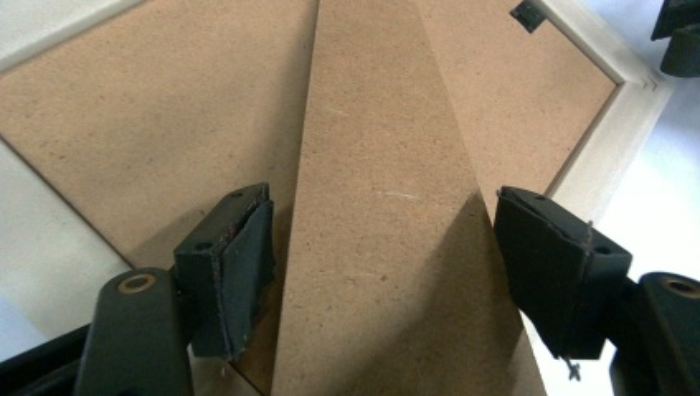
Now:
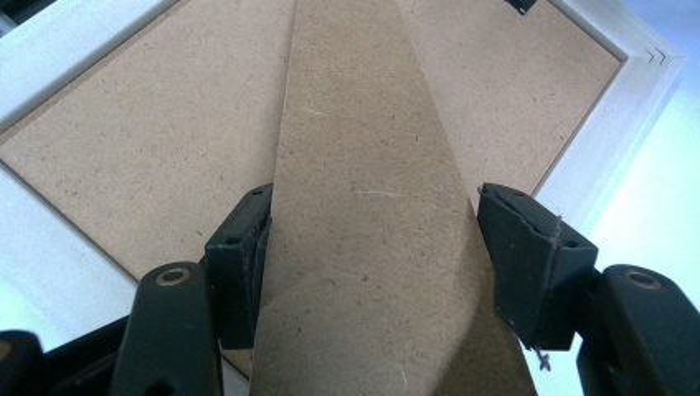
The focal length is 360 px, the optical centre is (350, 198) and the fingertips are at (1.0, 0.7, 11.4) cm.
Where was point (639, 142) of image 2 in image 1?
[639, 158]
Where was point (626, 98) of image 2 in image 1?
[626, 118]
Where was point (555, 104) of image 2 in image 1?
[562, 117]
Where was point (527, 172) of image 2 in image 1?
[538, 178]
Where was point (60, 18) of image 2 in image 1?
out of view
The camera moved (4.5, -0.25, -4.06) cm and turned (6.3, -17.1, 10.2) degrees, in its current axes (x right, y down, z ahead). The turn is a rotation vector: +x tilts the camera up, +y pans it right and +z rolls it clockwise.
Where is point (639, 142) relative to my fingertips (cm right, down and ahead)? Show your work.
In image 1: (639, 158)
Lens distortion: small
With the camera's turn undone = (639, 158) rotated by (-6.3, 17.1, -10.2) degrees = (857, 110)
Shift in x = 857 - 639 = 218 px
Pixels from centre = 857 - 350 = 507 px
Depth = (focal length * move right - pixels from centre * move ahead) / shift = (360 * 4.5 - 507 * (-4.06)) / 218 = (1620 - (-2058.42)) / 218 = 3678.42 / 218 = 16.9 cm
Right of the camera ~ 13.8 cm
Down from the camera ~ -2.7 cm
From the fingertips = (right, down, depth) - fingertips = (13.8, -2.7, 16.9) - (1.0, 0.7, 11.4) = (12.8, -3.4, 5.5) cm
Between the fingers? no
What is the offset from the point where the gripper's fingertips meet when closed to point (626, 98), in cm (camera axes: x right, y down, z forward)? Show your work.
In image 1: (626, 118)
Lens distortion: small
With the camera's turn undone = (626, 118) rotated by (-6.3, 17.1, -10.2) degrees = (816, 65)
Shift in x = 816 - 626 = 190 px
Pixels from centre = 816 - 350 = 466 px
Depth = (focal length * move right - pixels from centre * move ahead) / shift = (360 * 4.5 - 466 * (-4.06)) / 190 = (1620 - (-1891.96)) / 190 = 3511.96 / 190 = 18.5 cm
Right of the camera ~ 14.4 cm
Down from the camera ~ -5.2 cm
From the fingertips = (right, down, depth) - fingertips = (14.4, -5.2, 18.5) - (1.0, 0.7, 11.4) = (13.4, -5.9, 7.1) cm
Between the fingers? no
